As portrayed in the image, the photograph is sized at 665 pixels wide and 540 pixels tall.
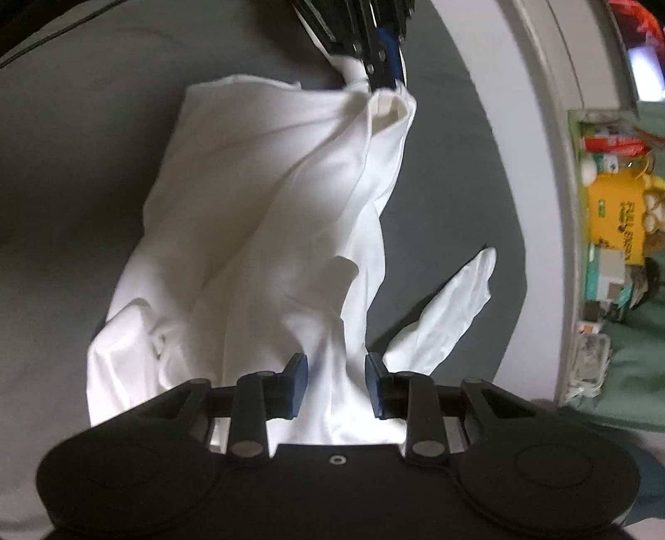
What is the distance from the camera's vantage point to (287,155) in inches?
7.21

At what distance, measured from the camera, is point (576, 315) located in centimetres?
68.3

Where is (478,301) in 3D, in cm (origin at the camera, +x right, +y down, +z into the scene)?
(22.6, 2.2, 46.5)

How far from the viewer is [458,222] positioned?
16.85 inches

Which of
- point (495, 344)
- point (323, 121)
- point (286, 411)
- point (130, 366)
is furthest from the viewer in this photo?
point (495, 344)

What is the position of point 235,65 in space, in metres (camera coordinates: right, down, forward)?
(-0.083, -0.180, 0.192)

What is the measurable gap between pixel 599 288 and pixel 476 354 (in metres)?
0.75

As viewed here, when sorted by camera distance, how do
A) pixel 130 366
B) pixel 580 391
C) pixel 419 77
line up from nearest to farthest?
pixel 130 366, pixel 419 77, pixel 580 391

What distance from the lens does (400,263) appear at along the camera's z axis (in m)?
0.35

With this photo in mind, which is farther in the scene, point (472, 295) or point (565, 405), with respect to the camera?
point (565, 405)

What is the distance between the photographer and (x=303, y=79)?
0.23 m

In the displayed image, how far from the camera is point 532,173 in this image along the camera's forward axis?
50.2 centimetres

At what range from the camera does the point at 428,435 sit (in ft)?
0.20

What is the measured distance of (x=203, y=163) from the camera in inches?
6.91

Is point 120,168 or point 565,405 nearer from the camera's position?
point 120,168

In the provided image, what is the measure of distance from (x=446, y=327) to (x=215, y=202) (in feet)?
1.09

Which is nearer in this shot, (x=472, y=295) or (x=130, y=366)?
(x=130, y=366)

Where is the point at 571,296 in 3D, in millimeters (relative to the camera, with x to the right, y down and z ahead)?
(627, 23, 661)

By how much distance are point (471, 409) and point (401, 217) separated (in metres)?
0.29

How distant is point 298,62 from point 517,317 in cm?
73.3

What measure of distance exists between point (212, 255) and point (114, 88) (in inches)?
5.92

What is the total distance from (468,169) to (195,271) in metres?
0.44

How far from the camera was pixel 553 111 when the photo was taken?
0.37 metres
